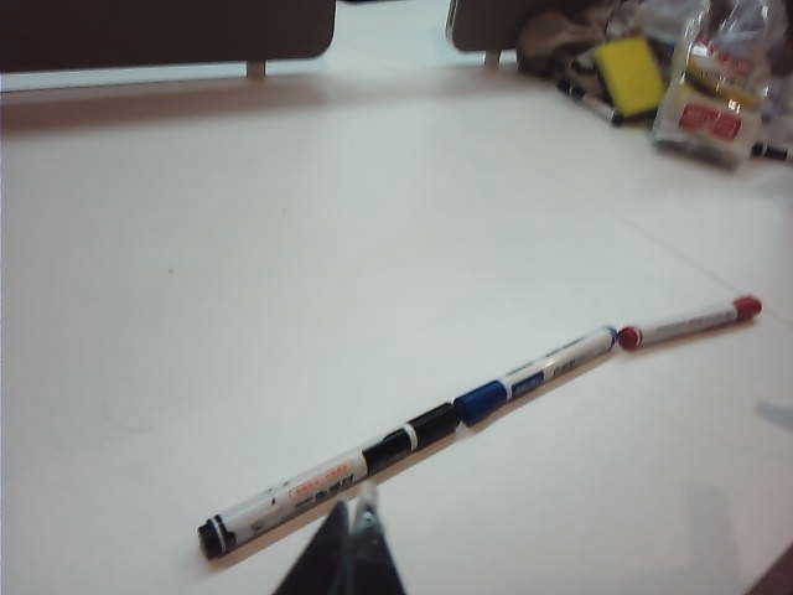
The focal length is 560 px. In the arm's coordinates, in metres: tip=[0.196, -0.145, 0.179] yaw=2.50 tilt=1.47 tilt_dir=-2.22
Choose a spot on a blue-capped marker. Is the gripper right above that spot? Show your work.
Blue-capped marker: pixel (477, 403)
Going straight down, the gripper lands: below the picture
Error right in the picture ≈ 0.062 m
Error up in the picture ≈ 0.175 m
Picture right, in the arm's axes = (cos(yaw), sin(yaw)) = (cos(2.50), sin(2.50)) = (-0.801, 0.598)
Picture up, in the arm's axes = (-sin(yaw), cos(yaw)) = (-0.598, -0.801)
Move = error right × picture right + error up × picture up = 0.062 × (-0.801, 0.598) + 0.175 × (-0.598, -0.801) = (-0.154, -0.103) m
Goal = tip + move = (0.196, -0.145) + (-0.154, -0.103) = (0.042, -0.248) m
Length of the move = √((-0.154)² + (-0.103)²) = 0.185 m
Lined up (within 0.02 m)? 0.185 ≥ 0.02, so no
